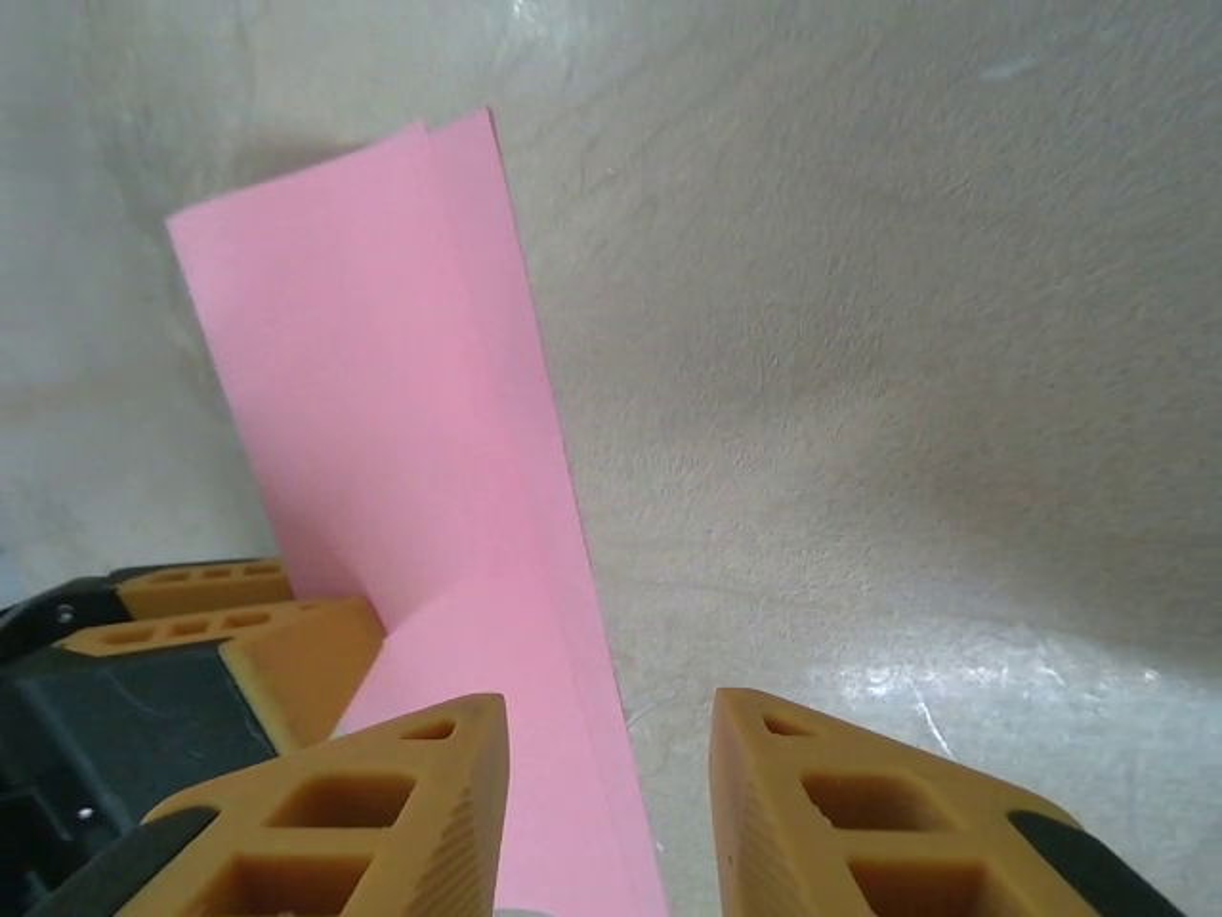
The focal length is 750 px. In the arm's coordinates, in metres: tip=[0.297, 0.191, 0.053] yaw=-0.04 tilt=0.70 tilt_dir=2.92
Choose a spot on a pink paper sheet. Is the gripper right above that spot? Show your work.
Pink paper sheet: at (358, 285)
Where the gripper would land: (779, 588)
Offset right in the image ≈ -0.111 m
Offset up in the image ≈ 0.042 m
Image right, in the arm's axes = (cos(yaw), sin(yaw)) = (cos(-0.04), sin(-0.04)) = (0.999, -0.040)
Image up, in the arm's axes = (-sin(yaw), cos(yaw)) = (0.040, 0.999)
Move = offset right × image right + offset up × image up = -0.111 × (0.999, -0.040) + 0.042 × (0.040, 0.999) = (-0.109, 0.046) m
Target = tip + move = (0.297, 0.191) + (-0.109, 0.046) = (0.188, 0.237) m
Length of the move = √((-0.109)² + 0.046²) = 0.118 m
Lined up (within 0.02 m)? 0.118 ≥ 0.02, so no
